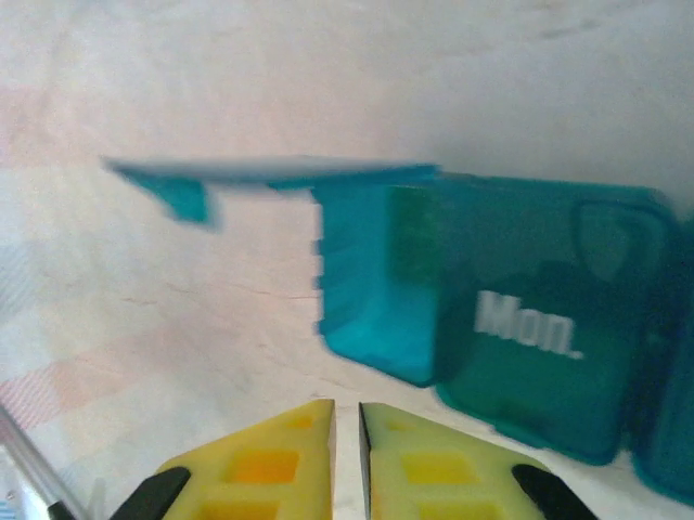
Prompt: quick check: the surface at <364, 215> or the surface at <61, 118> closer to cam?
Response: the surface at <364, 215>

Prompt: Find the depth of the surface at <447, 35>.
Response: 8.2 cm

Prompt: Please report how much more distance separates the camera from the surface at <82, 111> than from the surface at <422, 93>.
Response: 9.4 cm

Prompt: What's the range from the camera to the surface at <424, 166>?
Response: 9.1 cm

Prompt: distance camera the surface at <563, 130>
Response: 7.4 cm

